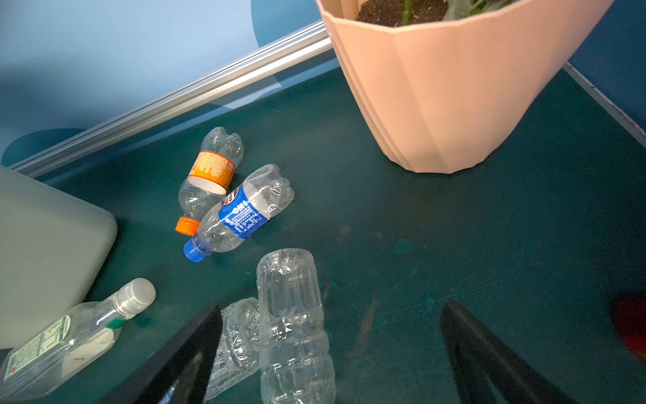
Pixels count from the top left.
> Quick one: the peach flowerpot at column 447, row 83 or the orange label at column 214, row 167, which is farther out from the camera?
Looks like the orange label.
